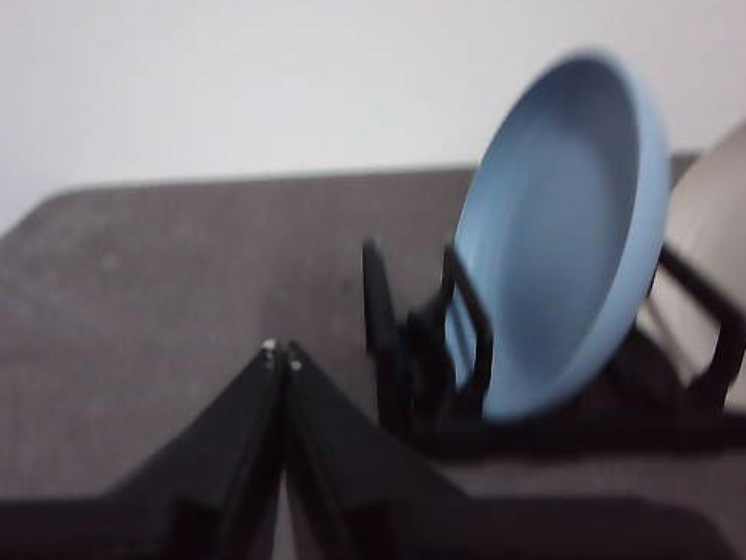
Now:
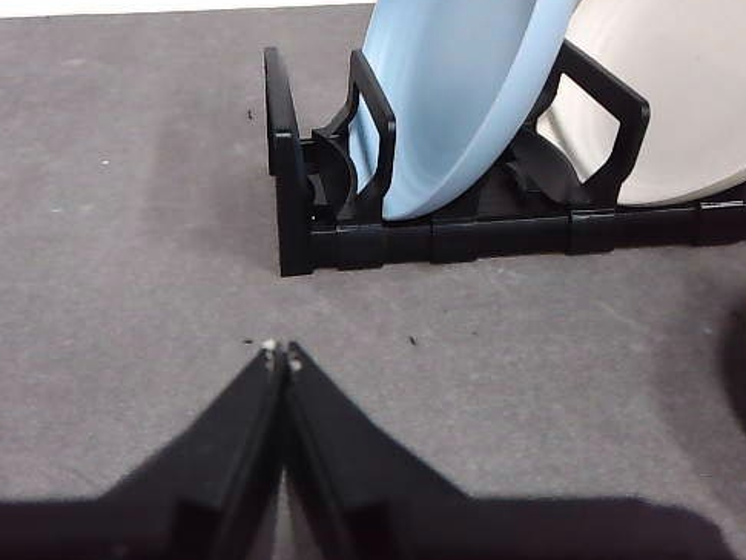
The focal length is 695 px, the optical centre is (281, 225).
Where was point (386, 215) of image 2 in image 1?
[486, 416]
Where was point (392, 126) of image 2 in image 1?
[488, 326]
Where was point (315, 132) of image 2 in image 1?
[411, 314]
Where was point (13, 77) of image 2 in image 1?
[130, 246]
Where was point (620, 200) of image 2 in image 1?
[727, 407]
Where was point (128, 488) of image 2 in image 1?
on the gripper
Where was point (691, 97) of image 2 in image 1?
out of view
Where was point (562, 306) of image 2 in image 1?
hidden
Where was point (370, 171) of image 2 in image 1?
[468, 367]
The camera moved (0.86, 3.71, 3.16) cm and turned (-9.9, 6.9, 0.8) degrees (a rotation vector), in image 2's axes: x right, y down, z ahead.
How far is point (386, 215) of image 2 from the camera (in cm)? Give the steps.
Match in image 1: (486, 416)
Lens distortion: small
Without the rotation = (486, 416) rotated by (9.9, -6.9, -0.8) degrees = (394, 286)
Disparity in y = 286 - 215 = 71 px
Pixels from centre = 286 - 225 = 61 px
Depth = (focal length * move down - pixels from centre * move ahead) / disparity = (695 * 3.71 - 61 * 3.16) / 71 = (2578.45 - 192.76) / 71 = 2385.69 / 71 = 33.6 cm
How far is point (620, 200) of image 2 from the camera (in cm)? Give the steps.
Match in image 1: (727, 407)
Lens distortion: small
Without the rotation = (727, 407) rotated by (9.9, -6.9, -0.8) degrees = (608, 270)
Disparity in y = 270 - 200 = 70 px
Pixels from centre = 270 - 225 = 45 px
Depth = (focal length * move down - pixels from centre * move ahead) / disparity = (695 * 3.71 - 45 * 3.16) / 70 = (2578.45 - 142.2) / 70 = 2436.25 / 70 = 34.8 cm
